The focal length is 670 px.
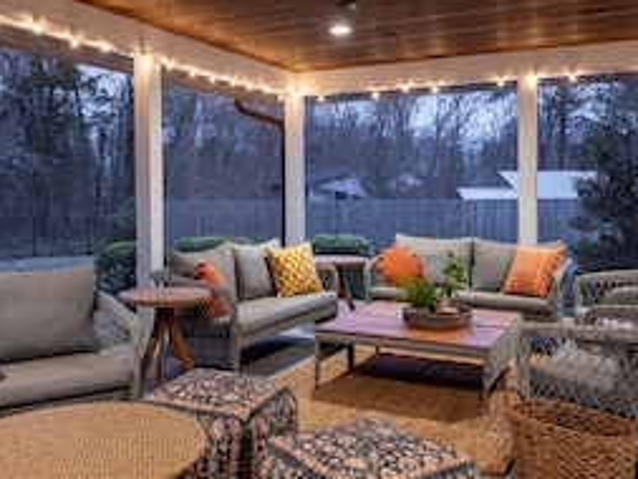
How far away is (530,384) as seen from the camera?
137 inches

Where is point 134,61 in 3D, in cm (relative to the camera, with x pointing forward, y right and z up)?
(535, -154, 149)

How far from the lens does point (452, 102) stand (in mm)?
8586

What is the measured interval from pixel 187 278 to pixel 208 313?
322 mm

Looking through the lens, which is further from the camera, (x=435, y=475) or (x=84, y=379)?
(x=84, y=379)

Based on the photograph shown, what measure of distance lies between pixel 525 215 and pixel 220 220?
330 centimetres

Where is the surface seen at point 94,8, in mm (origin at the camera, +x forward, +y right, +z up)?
(4887, -1728, 1778)

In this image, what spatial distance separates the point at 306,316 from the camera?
5493 millimetres

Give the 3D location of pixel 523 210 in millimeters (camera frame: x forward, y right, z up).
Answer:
(6799, 2009, 319)

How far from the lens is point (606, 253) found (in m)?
7.73

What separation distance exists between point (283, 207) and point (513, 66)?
2.91m

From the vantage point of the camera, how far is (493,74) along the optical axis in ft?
21.9

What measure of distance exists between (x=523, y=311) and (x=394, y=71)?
9.58ft

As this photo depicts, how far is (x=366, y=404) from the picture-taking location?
13.9 feet

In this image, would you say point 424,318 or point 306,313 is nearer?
point 424,318

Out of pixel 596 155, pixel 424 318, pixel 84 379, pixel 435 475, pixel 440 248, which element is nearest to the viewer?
pixel 435 475

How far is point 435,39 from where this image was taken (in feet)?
20.0

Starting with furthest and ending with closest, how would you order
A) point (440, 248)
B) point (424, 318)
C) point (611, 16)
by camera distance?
1. point (440, 248)
2. point (611, 16)
3. point (424, 318)

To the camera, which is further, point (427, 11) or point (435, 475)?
point (427, 11)

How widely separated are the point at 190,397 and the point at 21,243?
13.2 ft

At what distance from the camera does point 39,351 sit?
3.41 meters

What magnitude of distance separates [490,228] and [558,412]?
4836mm

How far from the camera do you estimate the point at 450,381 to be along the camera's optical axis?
476cm
